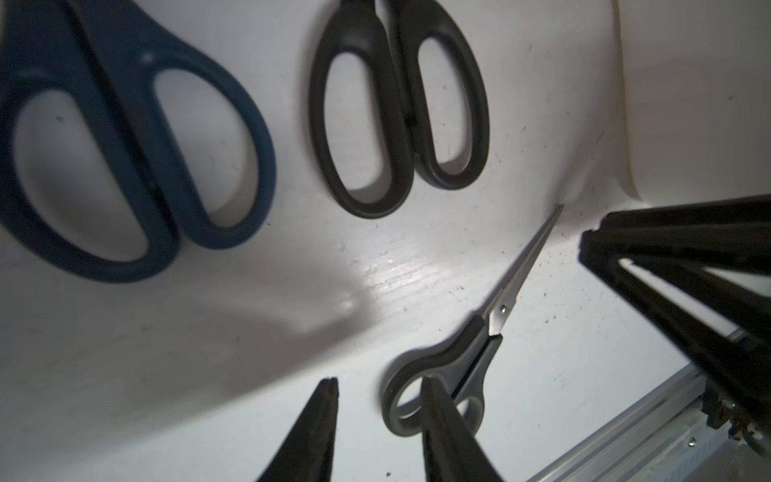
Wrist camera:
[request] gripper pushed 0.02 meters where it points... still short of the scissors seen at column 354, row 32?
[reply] Yes.
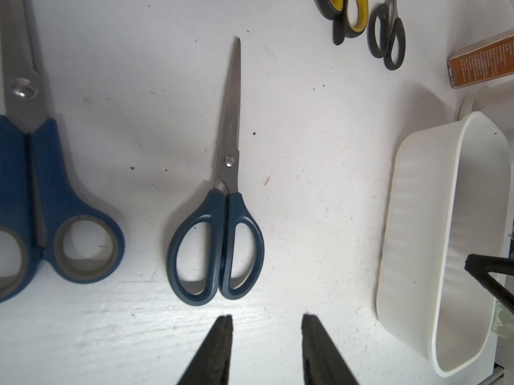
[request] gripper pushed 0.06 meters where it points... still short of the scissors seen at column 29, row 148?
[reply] No.
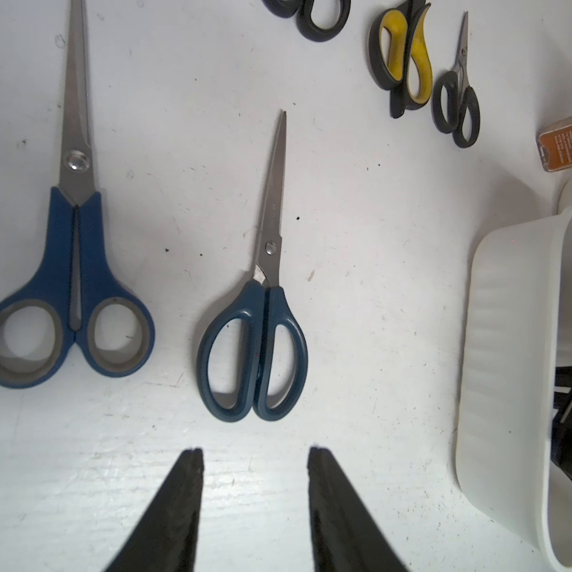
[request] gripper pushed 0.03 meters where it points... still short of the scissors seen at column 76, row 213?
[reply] Yes.
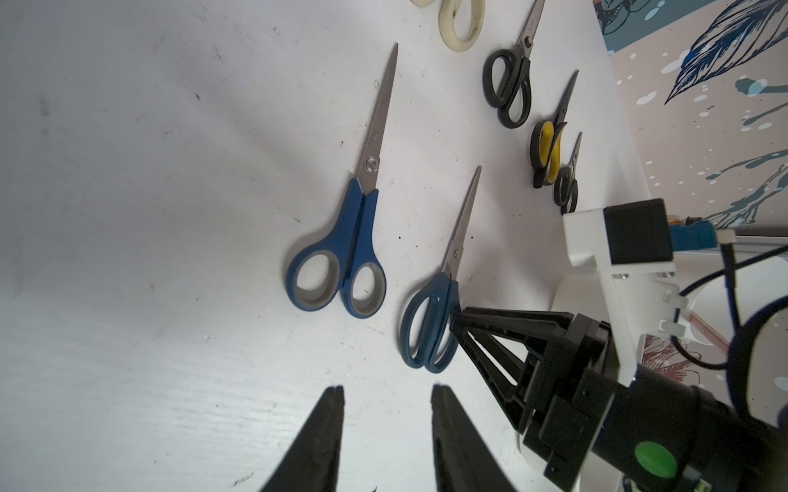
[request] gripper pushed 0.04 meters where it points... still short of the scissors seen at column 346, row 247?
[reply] Yes.
